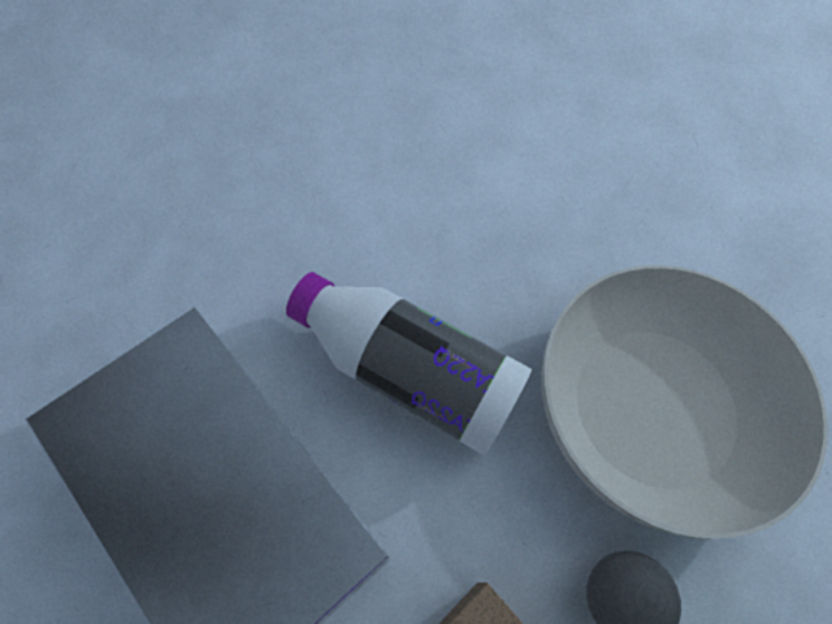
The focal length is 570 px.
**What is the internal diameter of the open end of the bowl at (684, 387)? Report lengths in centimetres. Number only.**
14.5

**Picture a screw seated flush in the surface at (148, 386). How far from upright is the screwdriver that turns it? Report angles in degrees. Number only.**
0

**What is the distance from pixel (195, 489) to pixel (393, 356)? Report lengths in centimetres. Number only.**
11.0

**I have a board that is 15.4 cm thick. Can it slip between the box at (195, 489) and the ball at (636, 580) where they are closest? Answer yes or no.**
No

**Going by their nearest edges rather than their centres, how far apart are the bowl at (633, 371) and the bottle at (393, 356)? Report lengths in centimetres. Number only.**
0.6

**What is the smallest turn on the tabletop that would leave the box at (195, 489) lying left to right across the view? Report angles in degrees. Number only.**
49

